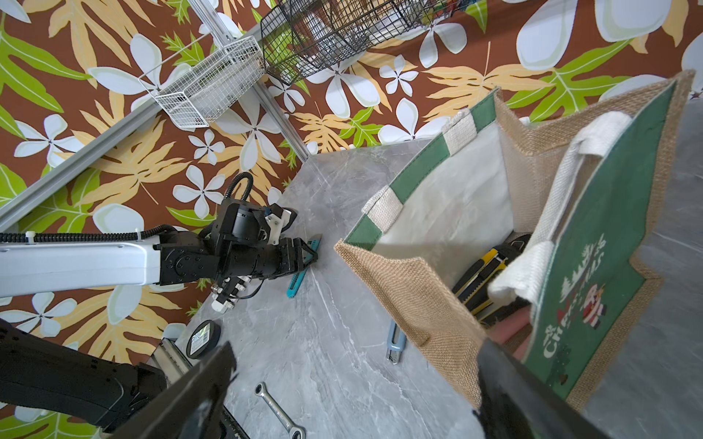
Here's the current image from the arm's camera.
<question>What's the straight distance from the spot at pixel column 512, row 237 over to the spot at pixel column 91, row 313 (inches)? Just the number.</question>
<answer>35</answer>
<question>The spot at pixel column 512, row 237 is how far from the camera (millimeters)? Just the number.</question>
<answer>373</answer>
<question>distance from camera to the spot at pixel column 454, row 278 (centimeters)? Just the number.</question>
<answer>35</answer>
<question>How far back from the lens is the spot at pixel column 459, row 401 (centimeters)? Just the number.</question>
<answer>31</answer>
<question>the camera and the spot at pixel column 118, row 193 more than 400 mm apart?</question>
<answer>yes</answer>
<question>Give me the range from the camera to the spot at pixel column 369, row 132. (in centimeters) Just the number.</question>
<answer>80</answer>
